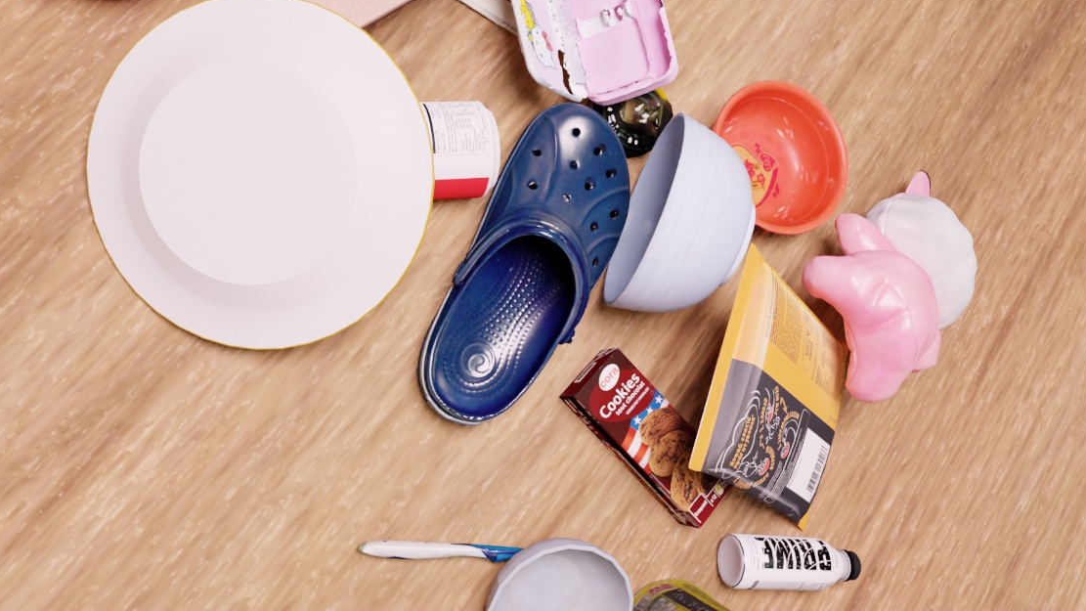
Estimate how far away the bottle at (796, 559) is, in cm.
70.8
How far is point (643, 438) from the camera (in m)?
0.67
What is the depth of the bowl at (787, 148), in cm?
75.3
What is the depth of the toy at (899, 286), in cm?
73.6
